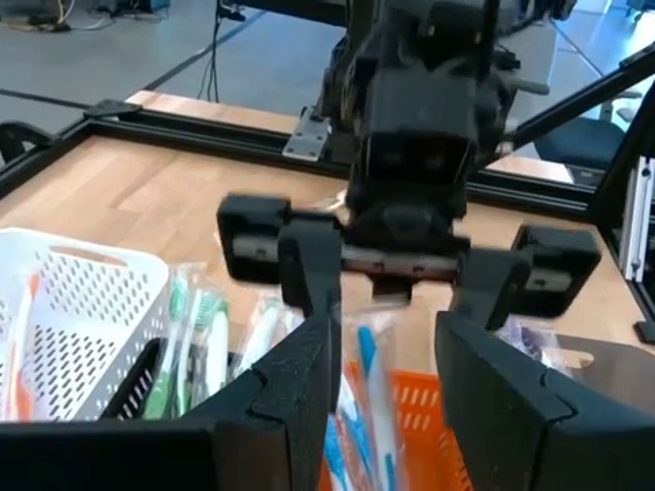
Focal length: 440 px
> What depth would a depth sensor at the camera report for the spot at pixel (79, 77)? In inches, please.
Roughly 119.9 in from the viewpoint.
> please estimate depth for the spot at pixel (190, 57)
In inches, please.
The camera is 137.5 in from the spot at pixel (190, 57).
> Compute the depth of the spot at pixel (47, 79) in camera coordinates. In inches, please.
The spot at pixel (47, 79) sits about 116.0 in away.
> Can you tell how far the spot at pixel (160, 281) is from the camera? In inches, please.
That's 12.9 in.
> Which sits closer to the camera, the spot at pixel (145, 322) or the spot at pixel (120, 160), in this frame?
The spot at pixel (145, 322) is nearer.
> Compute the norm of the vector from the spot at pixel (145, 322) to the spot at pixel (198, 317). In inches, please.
Somewhere around 1.4 in.
